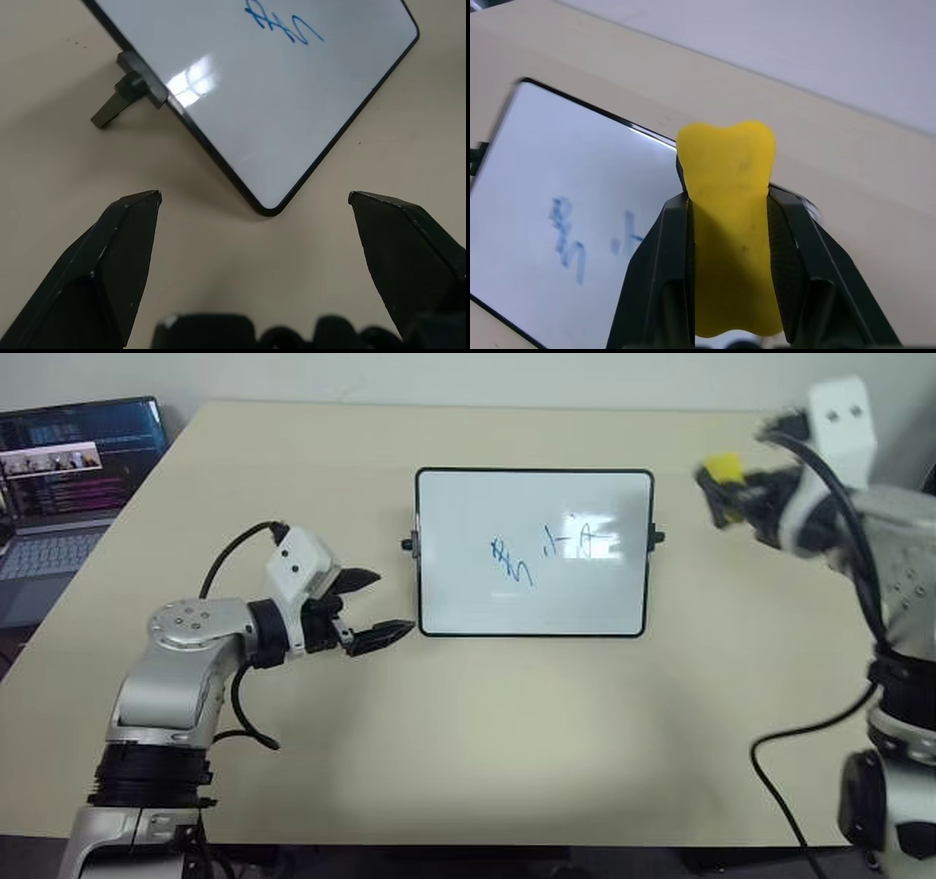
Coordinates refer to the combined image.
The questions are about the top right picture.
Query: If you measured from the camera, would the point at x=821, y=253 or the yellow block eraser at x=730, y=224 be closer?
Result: point at x=821, y=253
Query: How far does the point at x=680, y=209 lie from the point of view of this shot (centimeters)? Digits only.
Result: 8.2
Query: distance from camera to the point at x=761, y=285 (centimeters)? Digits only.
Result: 8.7
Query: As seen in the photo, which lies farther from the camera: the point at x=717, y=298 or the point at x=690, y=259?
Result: point at x=717, y=298
